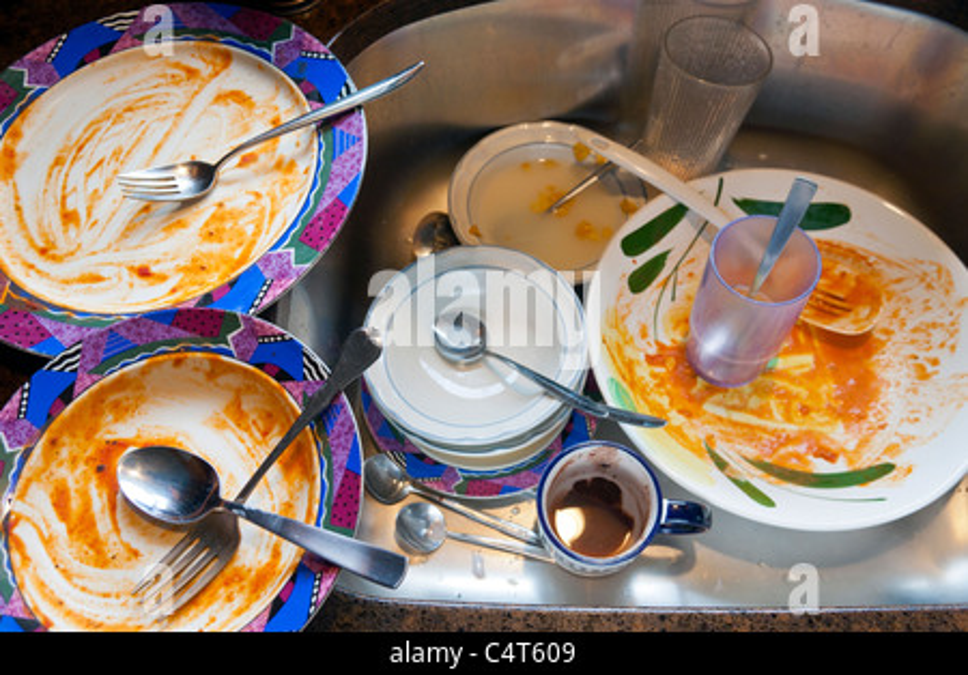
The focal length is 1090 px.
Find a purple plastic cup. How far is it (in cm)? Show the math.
Pixel: (743, 317)
Edges: (710, 383), (775, 218)
Size in pixels = √((775 − 710)² + (383 − 218)²) = 177 px
Real size ≈ 11.0 cm
Distance from the camera = focal length × real size / size in pixels = 1090 × 11.0 / 177 = 67.7 cm
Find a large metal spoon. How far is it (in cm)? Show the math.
Pixel: (201, 497)
Edges: (119, 465), (405, 575)
Size in pixels = √((405 − 119)² + (575 − 465)²) = 306 px
Real size ≈ 17.6 cm
Distance from the camera = focal length × real size / size in pixels = 1090 × 17.6 / 306 = 62.7 cm
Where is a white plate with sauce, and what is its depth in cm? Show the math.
Pixel: (532, 188)
Edges: (452, 177), (633, 211)
Size in pixels = √((633 − 452)² + (211 − 177)²) = 184 px
Real size ≈ 13.7 cm
Distance from the camera = focal length × real size / size in pixels = 1090 × 13.7 / 184 = 81.2 cm
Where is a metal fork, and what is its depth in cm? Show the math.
Pixel: (207, 173)
Edges: (125, 196), (422, 67)
Size in pixels = √((422 − 125)² + (196 − 67)²) = 324 px
Real size ≈ 21.2 cm
Distance from the camera = focal length × real size / size in pixels = 1090 × 21.2 / 324 = 71.3 cm
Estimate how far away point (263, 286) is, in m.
0.666
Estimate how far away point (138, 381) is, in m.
0.661
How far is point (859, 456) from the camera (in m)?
0.682
